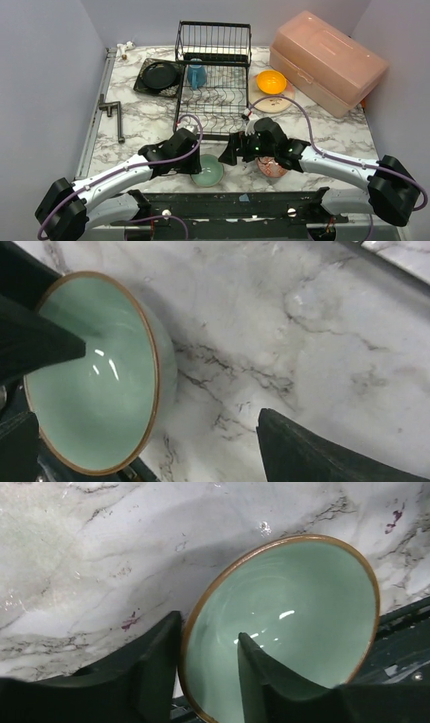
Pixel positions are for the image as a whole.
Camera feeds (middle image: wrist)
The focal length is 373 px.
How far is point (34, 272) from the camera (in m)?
0.230
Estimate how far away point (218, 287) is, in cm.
23.2
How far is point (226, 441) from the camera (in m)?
0.235
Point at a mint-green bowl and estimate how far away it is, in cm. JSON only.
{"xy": [103, 386], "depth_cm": 26.8}
